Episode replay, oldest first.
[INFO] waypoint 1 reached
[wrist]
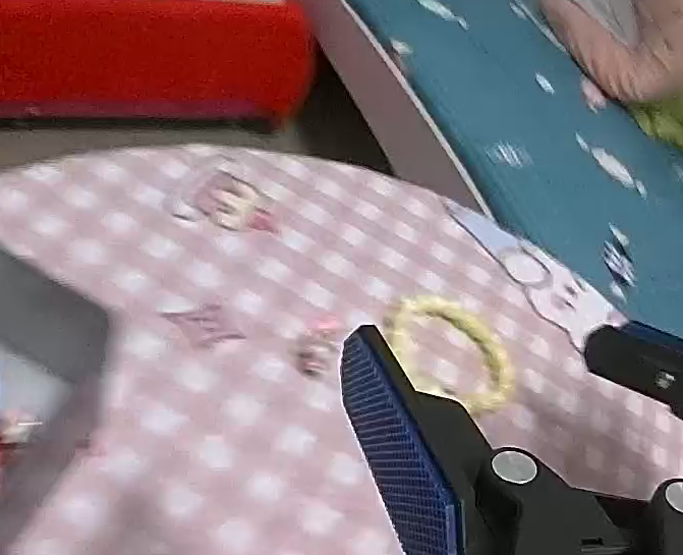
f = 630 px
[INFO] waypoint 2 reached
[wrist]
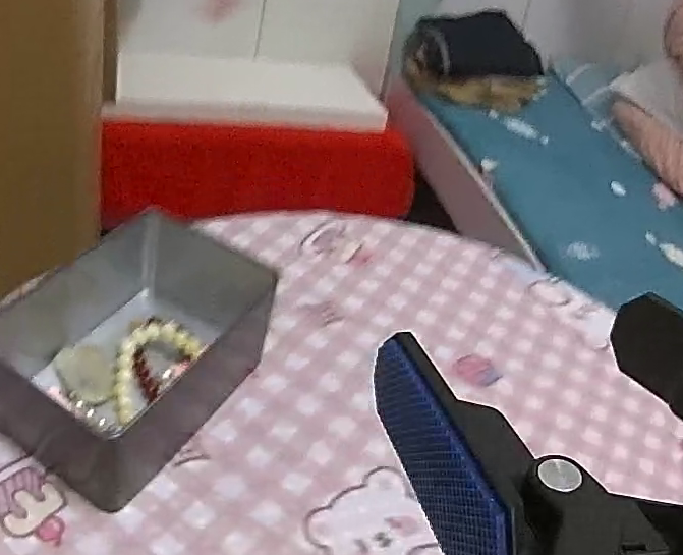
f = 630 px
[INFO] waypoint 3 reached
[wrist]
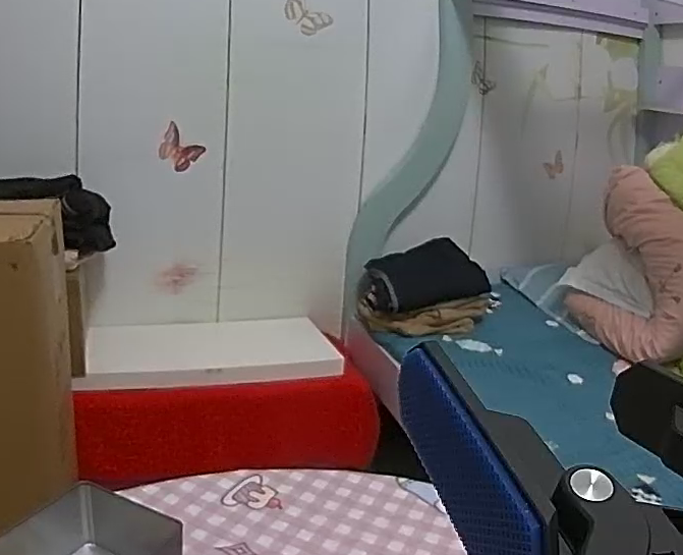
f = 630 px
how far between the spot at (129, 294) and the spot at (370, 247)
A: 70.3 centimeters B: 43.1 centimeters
A: 70.3 centimeters
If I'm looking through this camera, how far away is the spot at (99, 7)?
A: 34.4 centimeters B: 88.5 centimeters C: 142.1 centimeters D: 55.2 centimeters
C: 142.1 centimeters
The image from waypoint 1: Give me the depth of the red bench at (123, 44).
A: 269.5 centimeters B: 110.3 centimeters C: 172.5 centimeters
B: 110.3 centimeters
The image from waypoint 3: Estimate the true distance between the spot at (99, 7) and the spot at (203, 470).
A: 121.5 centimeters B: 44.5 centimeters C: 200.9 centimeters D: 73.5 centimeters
A: 121.5 centimeters
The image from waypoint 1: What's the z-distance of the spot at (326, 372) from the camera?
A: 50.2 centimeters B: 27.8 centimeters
B: 27.8 centimeters
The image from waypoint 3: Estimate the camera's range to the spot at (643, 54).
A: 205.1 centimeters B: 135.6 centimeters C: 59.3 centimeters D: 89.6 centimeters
A: 205.1 centimeters
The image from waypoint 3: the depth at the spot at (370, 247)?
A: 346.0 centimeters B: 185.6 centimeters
B: 185.6 centimeters
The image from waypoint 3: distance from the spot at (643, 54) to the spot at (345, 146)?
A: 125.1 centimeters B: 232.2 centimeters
A: 125.1 centimeters
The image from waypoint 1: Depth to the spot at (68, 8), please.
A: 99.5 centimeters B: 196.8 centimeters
A: 99.5 centimeters
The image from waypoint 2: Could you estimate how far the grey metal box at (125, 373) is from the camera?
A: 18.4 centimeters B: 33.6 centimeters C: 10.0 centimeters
B: 33.6 centimeters
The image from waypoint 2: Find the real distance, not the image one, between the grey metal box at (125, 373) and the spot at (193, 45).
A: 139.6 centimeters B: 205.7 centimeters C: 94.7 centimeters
A: 139.6 centimeters
